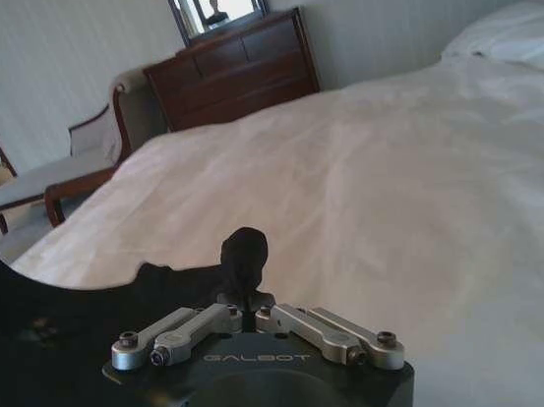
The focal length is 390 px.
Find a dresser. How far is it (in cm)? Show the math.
Location: (254, 68)
Endpoints: (157, 98), (308, 48)
Apparent size = √((308 − 157)² + (98 − 48)²) = 159 px
Real size ≈ 111.8 cm
Distance from the camera = focal length × real size ÷ apparent size = 390 × 111.8 ÷ 159 = 274.2 cm
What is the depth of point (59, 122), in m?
3.67
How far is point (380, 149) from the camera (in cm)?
60.4
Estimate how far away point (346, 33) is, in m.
2.79
